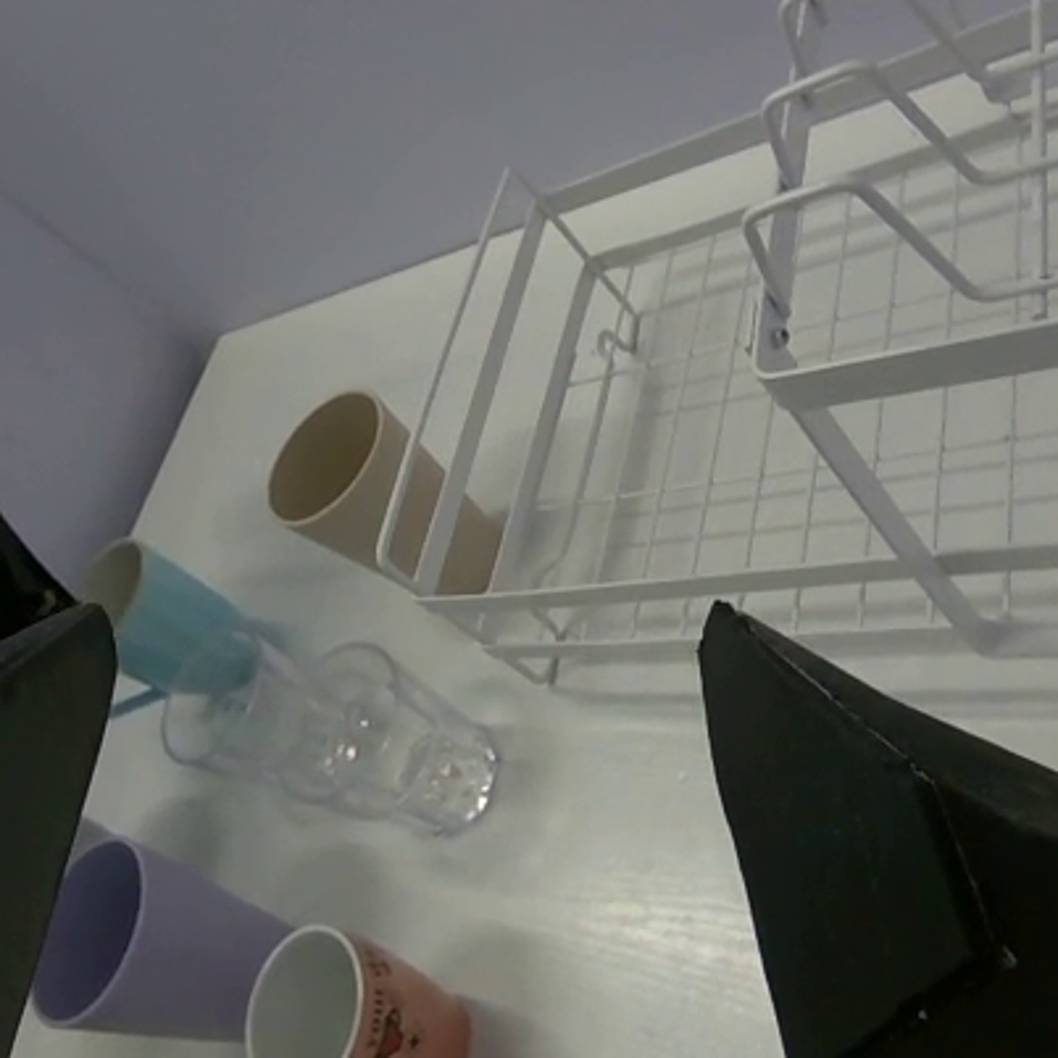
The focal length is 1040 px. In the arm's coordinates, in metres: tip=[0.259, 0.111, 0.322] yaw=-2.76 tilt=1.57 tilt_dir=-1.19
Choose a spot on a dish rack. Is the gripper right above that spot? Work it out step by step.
Dish rack: at (730, 446)
Where the gripper would land: (1042, 1038)
Gap right in the picture ≈ -0.055 m
Gap up in the picture ≈ 0.295 m
Picture right, in the arm's axes = (cos(yaw), sin(yaw)) = (cos(-2.76), sin(-2.76)) = (-0.928, -0.372)
Picture up, in the arm's axes = (-sin(yaw), cos(yaw)) = (0.372, -0.928)
Move = gap right * picture right + gap up * picture up = -0.055 * (-0.928, -0.372) + 0.295 * (0.372, -0.928) = (0.161, -0.253) m
Goal = tip + move = (0.259, 0.111) + (0.161, -0.253) = (0.420, -0.142) m
Length of the move = sqrt(0.161^2 + (-0.253)^2) = 0.300 m
Lined up (within 0.02 m)? 0.300 >= 0.02, so no
